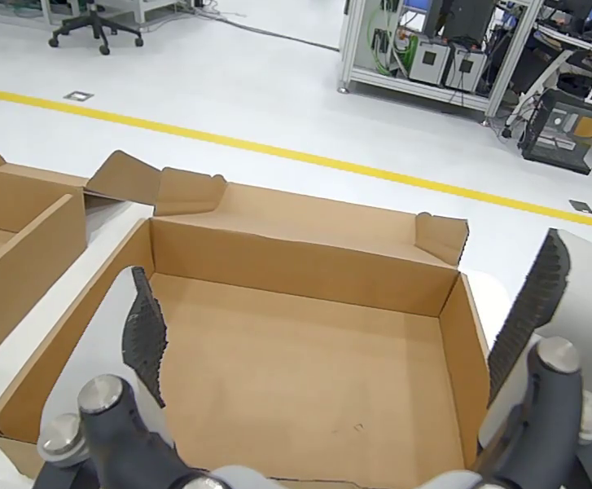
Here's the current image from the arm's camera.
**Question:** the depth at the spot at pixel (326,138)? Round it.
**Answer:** Close to 7ft.

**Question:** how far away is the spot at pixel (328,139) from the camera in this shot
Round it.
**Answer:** The depth is 7ft.

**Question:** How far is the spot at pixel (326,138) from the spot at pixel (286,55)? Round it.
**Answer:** They're about 5ft apart.

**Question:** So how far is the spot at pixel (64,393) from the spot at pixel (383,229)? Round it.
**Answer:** It comes to 2ft.

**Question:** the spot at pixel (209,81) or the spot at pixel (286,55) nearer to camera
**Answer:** The spot at pixel (209,81) is closer to the camera.

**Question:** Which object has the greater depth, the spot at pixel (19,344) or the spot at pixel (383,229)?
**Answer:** The spot at pixel (383,229) is the more distant one.

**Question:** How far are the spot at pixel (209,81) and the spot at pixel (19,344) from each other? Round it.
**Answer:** About 9ft, straight-line.

